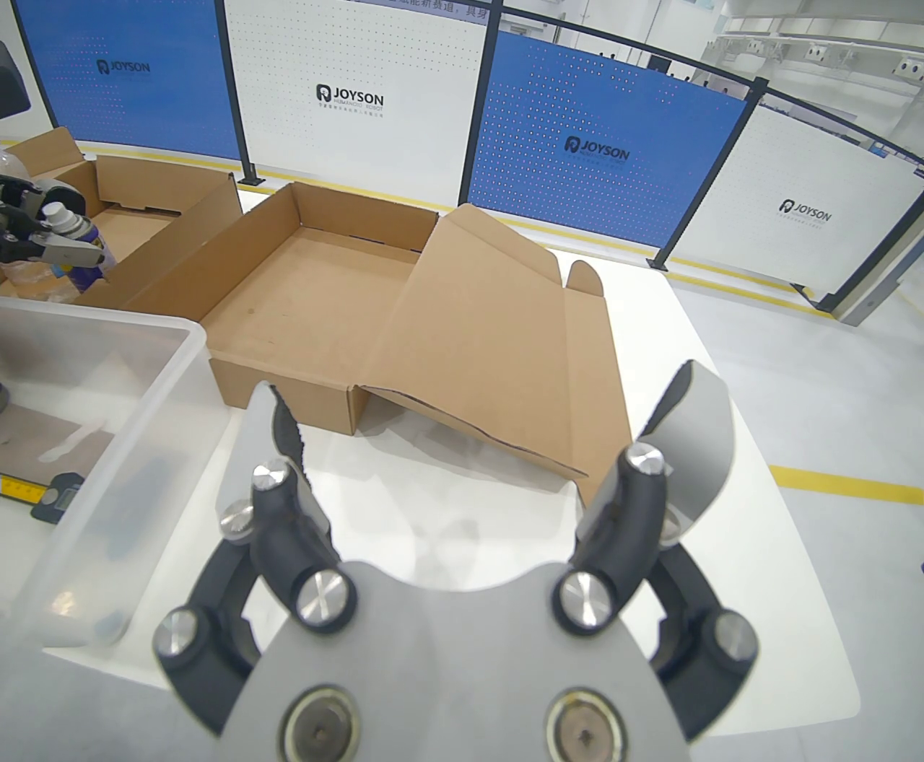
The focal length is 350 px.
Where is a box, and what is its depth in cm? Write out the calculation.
Pixel: (319, 297)
Opposite edges: (182, 259), (618, 378)
Apparent size = sqrt((618 - 182)^2 + (378 - 259)^2) = 452 px
Real size ≈ 48.3 cm
Depth = focal length * real size / apparent size = 350 * 48.3 / 452 = 37.4 cm
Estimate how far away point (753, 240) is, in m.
2.28
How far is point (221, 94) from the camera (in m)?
2.03
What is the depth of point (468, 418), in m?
0.28
